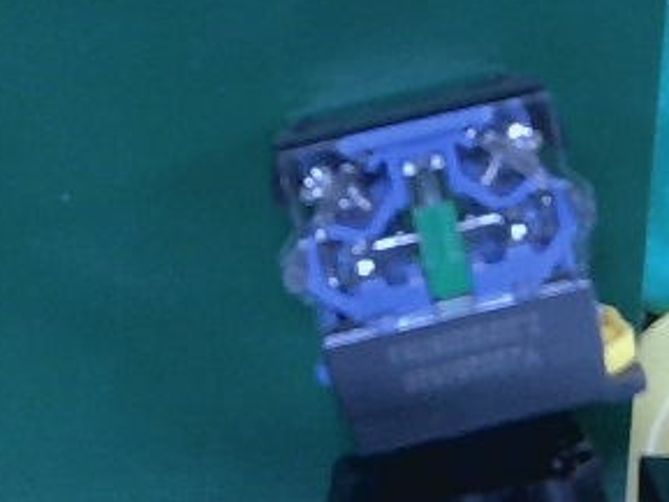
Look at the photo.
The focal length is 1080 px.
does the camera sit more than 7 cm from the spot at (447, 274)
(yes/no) Yes.
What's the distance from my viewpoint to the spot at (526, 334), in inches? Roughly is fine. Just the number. 5
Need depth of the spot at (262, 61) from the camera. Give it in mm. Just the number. 143
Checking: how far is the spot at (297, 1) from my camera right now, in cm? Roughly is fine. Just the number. 14
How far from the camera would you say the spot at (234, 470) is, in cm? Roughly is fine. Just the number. 16
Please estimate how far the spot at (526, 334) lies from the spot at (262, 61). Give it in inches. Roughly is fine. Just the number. 2
